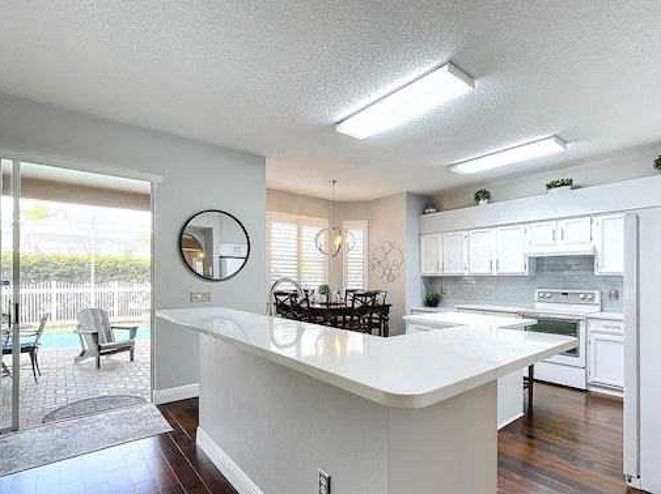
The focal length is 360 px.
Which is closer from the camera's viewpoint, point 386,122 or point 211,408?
point 211,408

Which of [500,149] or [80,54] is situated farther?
[500,149]

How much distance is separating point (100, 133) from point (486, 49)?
10.2ft

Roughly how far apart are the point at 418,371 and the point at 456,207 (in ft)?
17.9

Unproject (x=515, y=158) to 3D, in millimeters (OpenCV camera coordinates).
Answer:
(2081, -978, 4134)

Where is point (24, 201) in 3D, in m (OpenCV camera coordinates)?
(-4.42, -0.63, 5.19)

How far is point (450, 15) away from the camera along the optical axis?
1924 mm

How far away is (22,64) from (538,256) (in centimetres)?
545

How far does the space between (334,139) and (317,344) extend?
2.68 meters

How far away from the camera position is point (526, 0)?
5.98 feet

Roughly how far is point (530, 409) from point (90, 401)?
4179 millimetres

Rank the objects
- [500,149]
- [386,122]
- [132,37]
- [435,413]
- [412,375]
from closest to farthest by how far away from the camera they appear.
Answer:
1. [412,375]
2. [435,413]
3. [132,37]
4. [386,122]
5. [500,149]

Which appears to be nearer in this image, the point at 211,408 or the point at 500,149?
the point at 211,408

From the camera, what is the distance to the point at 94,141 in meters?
3.17

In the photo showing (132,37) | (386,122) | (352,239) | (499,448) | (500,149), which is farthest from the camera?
(352,239)

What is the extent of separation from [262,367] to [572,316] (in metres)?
3.85

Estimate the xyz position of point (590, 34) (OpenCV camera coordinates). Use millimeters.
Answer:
(1423, -1152, 2056)

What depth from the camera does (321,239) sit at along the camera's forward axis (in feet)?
20.8

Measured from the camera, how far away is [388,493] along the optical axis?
1.09 meters

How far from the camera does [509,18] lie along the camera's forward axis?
1.95 m

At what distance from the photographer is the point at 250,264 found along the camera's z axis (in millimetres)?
4076

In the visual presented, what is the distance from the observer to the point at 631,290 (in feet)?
7.03

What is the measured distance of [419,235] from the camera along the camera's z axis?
6.20m
